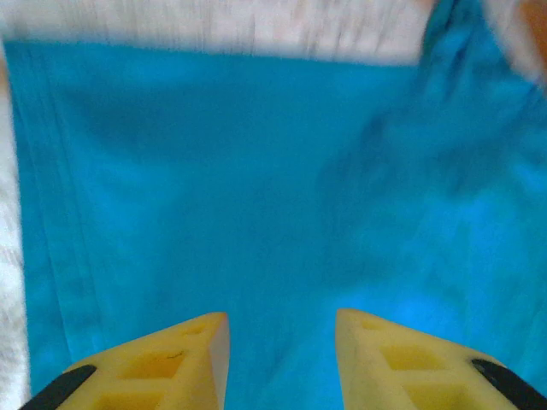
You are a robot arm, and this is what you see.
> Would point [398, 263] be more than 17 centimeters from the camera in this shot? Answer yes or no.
yes
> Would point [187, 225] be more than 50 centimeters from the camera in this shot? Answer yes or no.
no
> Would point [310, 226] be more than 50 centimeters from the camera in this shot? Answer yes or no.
no
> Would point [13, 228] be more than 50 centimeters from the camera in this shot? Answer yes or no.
no
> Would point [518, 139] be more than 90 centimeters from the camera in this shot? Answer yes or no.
no
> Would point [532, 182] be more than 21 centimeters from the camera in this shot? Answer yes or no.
yes
